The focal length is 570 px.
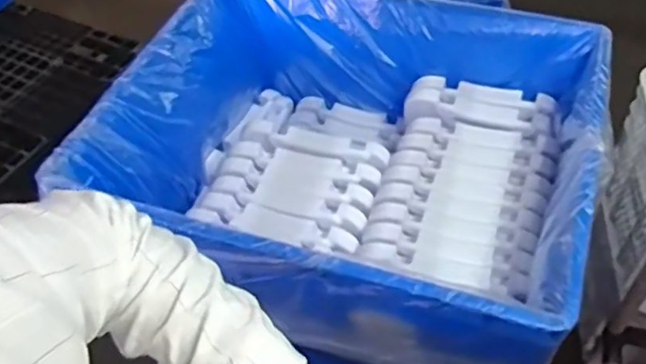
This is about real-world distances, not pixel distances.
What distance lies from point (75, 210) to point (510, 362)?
21.94 inches

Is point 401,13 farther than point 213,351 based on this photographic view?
Yes

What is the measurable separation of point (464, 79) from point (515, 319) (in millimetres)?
558

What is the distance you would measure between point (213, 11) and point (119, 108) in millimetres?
324

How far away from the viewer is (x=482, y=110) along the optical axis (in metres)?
1.019

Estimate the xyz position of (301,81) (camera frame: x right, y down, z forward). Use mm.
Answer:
(-44, -217, 1243)

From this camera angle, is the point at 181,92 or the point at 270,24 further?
the point at 270,24

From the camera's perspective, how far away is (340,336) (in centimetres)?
81.3

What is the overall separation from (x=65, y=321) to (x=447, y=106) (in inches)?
33.62

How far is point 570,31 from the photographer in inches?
35.90

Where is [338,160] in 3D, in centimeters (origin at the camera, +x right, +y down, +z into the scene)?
(2.9, -3.8, 98.7)

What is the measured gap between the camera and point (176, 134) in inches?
38.94

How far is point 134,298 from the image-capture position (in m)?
0.403

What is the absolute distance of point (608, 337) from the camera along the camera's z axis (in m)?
1.034

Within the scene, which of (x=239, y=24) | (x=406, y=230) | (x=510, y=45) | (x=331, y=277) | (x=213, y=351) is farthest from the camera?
(x=239, y=24)

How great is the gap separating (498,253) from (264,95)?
646 mm

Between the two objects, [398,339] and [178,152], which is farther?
[178,152]

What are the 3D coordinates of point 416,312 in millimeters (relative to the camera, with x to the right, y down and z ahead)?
(117, 162, 702)

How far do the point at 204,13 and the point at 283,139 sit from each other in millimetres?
296

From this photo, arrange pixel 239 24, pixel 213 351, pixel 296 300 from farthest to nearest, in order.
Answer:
1. pixel 239 24
2. pixel 296 300
3. pixel 213 351

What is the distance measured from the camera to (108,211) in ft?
1.333

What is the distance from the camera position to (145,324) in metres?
0.406

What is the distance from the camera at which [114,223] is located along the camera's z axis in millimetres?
405
